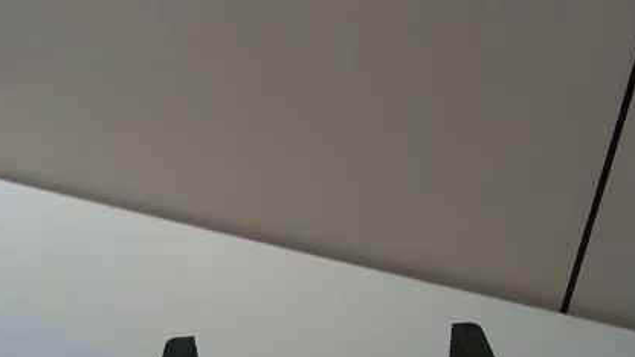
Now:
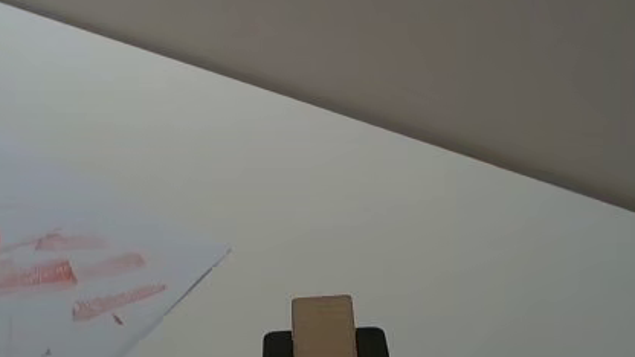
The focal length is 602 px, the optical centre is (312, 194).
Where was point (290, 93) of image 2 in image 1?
[232, 231]
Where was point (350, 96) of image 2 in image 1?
[283, 230]
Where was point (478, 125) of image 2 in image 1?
[393, 245]
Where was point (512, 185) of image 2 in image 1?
[425, 295]
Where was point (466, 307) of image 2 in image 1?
out of view
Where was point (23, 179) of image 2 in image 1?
[2, 341]
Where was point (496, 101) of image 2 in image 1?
[405, 224]
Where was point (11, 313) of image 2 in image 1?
out of view
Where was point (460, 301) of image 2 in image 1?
out of view
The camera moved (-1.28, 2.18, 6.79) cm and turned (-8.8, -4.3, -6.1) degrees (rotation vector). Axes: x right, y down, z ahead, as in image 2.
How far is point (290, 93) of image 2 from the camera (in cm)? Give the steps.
Same point in image 1: (232, 231)
Lens distortion: small
Corrected for the turn = (232, 231) rotated by (8.8, 4.3, 6.1) degrees = (279, 132)
Shift in y = 132 - 93 = 39 px
Pixels from centre = 132 - 194 = -62 px
Depth = (focal length * move down - pixels from centre * move ahead) / shift = (602 * 2.18 - (-62) * 6.79) / 39 = (1312.36 - (-420.98)) / 39 = 1733.34 / 39 = 44.4 cm
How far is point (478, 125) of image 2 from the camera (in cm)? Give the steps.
Same point in image 1: (393, 245)
Lens distortion: small
Corrected for the turn = (393, 245) rotated by (8.8, 4.3, 6.1) degrees = (438, 163)
Shift in x = 438 - 478 = -40 px
Pixels from centre = 438 - 312 = 126 px
Depth = (focal length * move right - pixels from centre * move ahead) / shift = (602 * (-1.28) - 126 * 6.79) / (-40) = (-770.56 - 855.54) / (-40) = -1626.1 / (-40) = 40.7 cm
